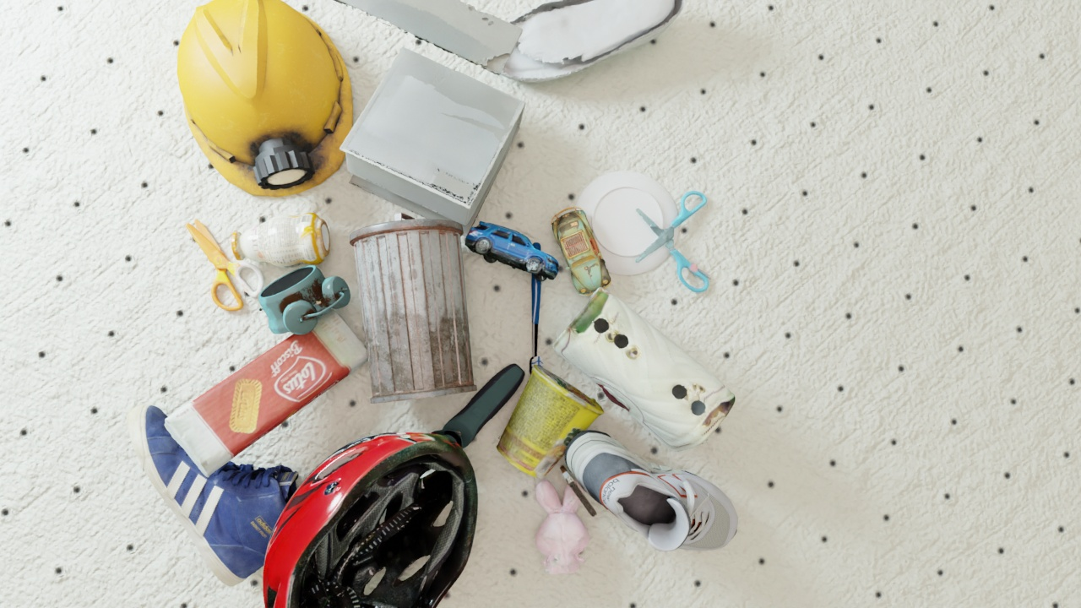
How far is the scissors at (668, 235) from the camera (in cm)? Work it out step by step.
Edges: (694, 190), (694, 292)
Actual size across the line of sight ≈ 12.8 cm
Size in pixels = 292 - 190 = 102 px
Focal length ≈ 770 px
Depth = focal length * actual size / size in pixels = 770 * 12.8 / 102 = 96.6 cm
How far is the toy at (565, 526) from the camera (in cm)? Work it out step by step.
Edges: (549, 481), (550, 573)
Actual size across the line of sight ≈ 10.9 cm
Size in pixels = sqrt((550 - 549)^2 + (573 - 481)^2) = 92 px
Depth = focal length * actual size / size in pixels = 770 * 10.9 / 92 = 91.2 cm
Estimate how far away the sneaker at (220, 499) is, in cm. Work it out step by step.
Edges: (128, 416), (293, 493)
Actual size across the line of sight ≈ 20.6 cm
Size in pixels = sqrt((293 - 128)^2 + (493 - 416)^2) = 182 px
Depth = focal length * actual size / size in pixels = 770 * 20.6 / 182 = 87.2 cm
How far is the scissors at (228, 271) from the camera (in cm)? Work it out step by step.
Edges: (197, 219), (230, 311)
Actual size across the line of sight ≈ 11.9 cm
Size in pixels = sqrt((230 - 197)^2 + (311 - 219)^2) = 98 px
Depth = focal length * actual size / size in pixels = 770 * 11.9 / 98 = 93.5 cm
